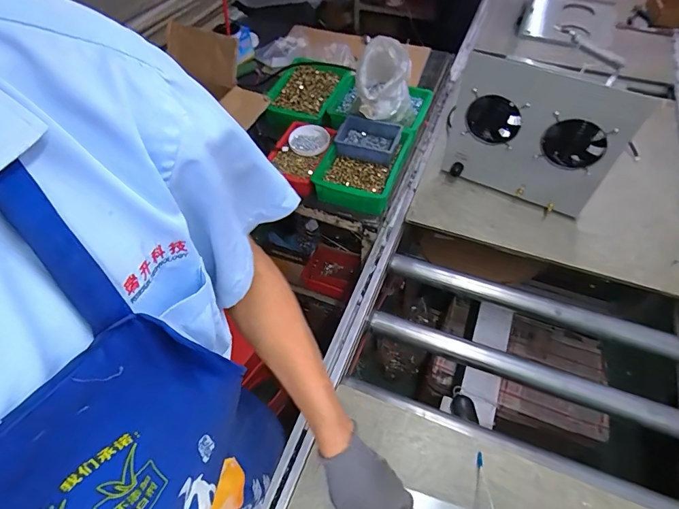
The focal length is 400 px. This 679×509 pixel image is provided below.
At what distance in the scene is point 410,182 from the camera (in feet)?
3.280

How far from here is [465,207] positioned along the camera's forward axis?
3.022 ft

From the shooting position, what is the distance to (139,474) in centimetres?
26.1

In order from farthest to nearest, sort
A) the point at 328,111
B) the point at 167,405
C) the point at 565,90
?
1. the point at 328,111
2. the point at 565,90
3. the point at 167,405

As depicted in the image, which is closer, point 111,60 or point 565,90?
point 111,60

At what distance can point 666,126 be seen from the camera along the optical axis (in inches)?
41.02

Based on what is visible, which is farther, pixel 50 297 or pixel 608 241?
pixel 608 241

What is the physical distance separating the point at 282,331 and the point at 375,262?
1.412ft

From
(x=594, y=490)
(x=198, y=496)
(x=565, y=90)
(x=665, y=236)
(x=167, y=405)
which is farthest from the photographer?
(x=665, y=236)

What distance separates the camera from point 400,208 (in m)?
0.962

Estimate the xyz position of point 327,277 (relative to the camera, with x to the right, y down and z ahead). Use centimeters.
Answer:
(-3.6, 7.1, 121.8)

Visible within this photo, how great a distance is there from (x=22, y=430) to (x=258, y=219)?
0.266 metres

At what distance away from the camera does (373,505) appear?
46.4 cm

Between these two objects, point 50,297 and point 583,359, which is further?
point 583,359

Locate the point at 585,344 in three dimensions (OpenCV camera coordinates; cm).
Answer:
(71.2, 26.1, 116.5)

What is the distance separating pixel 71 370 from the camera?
0.671ft

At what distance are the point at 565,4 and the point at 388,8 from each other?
0.995 m

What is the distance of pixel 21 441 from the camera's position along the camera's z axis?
0.629 feet

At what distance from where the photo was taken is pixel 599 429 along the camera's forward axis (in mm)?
1013

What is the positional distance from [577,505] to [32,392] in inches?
28.34

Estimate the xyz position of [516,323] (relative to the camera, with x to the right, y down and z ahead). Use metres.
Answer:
(0.531, 0.208, 1.211)

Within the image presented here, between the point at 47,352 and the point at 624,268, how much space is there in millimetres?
943

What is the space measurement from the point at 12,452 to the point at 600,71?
130.2 cm
